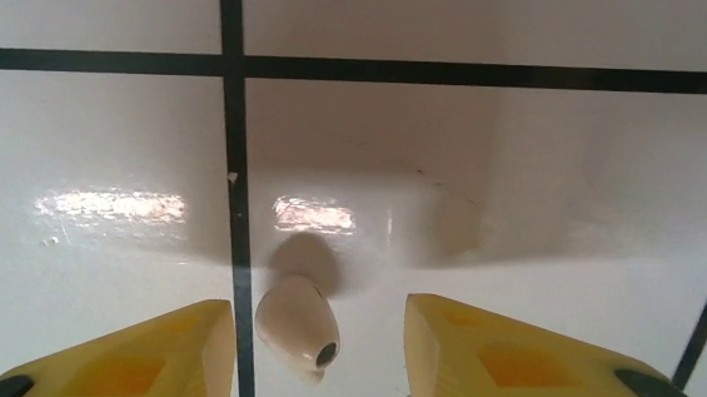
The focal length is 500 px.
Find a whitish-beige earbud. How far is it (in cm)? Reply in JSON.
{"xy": [297, 327], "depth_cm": 9.6}
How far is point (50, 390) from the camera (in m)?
0.06
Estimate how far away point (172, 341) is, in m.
0.07
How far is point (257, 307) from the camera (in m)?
0.11
